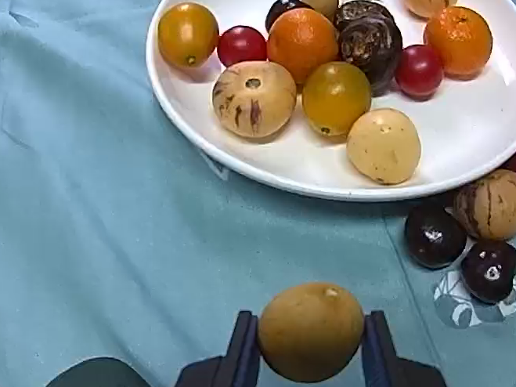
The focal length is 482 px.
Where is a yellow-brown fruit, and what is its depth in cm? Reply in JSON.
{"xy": [310, 340], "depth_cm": 10.8}
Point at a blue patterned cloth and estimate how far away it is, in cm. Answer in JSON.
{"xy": [58, 205], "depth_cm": 24.9}
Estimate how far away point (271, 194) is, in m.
0.262
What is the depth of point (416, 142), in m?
0.236
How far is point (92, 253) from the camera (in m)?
0.236
